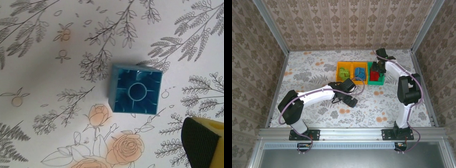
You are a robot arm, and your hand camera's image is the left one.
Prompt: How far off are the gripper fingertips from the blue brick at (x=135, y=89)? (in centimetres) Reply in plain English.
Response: The gap from the gripper tips to the blue brick at (x=135, y=89) is around 6.1 centimeters.

